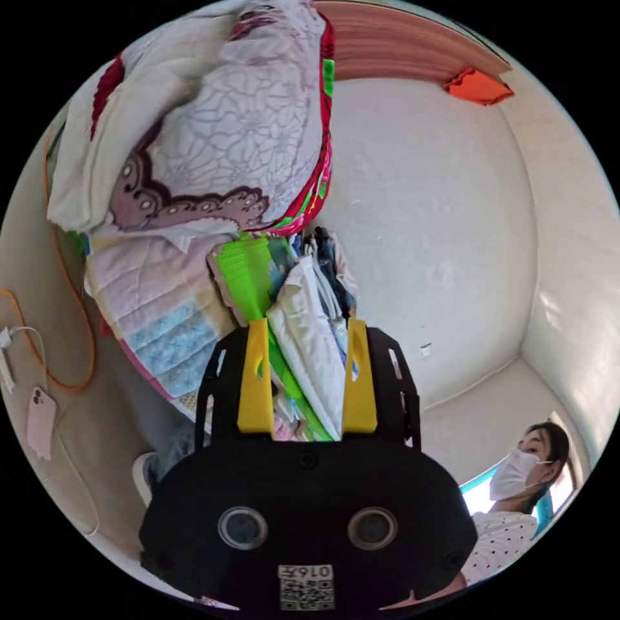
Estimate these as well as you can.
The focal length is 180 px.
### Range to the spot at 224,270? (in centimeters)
Around 23 centimeters

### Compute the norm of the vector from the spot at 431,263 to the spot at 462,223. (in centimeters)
Around 43 centimeters

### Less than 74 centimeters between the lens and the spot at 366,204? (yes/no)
No

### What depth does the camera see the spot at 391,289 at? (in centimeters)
Around 138 centimeters

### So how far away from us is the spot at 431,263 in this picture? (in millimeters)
Around 1229 millimeters

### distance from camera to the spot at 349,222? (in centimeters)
Around 116 centimeters

